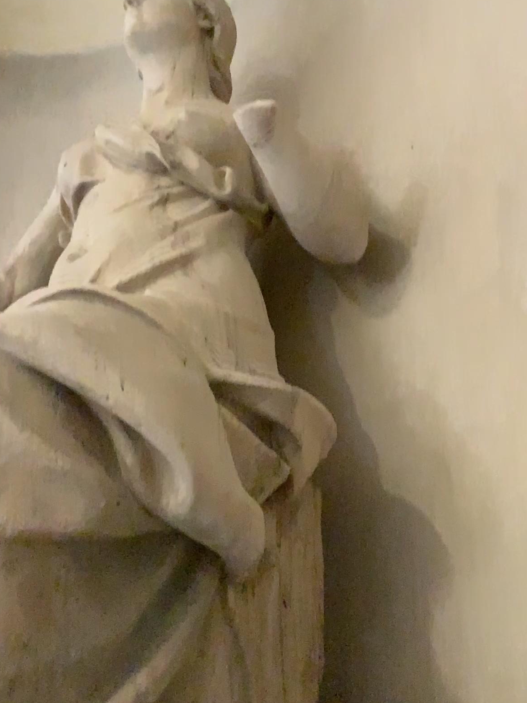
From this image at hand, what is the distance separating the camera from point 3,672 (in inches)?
39.1

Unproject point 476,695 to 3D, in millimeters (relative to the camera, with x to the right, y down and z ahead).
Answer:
(439, 709, 1505)

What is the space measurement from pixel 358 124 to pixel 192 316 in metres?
1.24

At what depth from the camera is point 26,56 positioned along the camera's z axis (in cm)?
365

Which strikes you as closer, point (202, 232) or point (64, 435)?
point (64, 435)

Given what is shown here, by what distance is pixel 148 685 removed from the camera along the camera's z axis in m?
1.13

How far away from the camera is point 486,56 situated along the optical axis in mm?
1965

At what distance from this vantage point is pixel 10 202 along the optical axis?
324 centimetres

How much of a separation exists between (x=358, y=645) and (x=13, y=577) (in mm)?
1042

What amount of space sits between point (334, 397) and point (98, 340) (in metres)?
1.03

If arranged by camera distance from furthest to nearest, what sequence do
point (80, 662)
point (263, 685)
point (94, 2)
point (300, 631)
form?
point (94, 2), point (300, 631), point (263, 685), point (80, 662)

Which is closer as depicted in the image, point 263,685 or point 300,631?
point 263,685

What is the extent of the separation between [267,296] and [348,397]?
1.86ft

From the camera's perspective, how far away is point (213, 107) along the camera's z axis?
2.14 metres

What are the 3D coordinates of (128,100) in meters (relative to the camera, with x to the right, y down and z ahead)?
(-0.66, -1.22, 3.48)

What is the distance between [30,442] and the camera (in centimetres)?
106

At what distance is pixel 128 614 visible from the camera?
117cm

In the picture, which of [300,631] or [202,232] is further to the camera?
[202,232]

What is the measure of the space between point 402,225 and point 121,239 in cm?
84

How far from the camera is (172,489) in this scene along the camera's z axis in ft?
3.70

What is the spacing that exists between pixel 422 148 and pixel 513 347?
2.53 feet

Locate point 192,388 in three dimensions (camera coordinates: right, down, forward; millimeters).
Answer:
(-130, 67, 1323)

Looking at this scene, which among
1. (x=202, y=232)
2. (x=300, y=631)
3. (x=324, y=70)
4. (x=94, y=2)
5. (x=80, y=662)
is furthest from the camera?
(x=94, y=2)
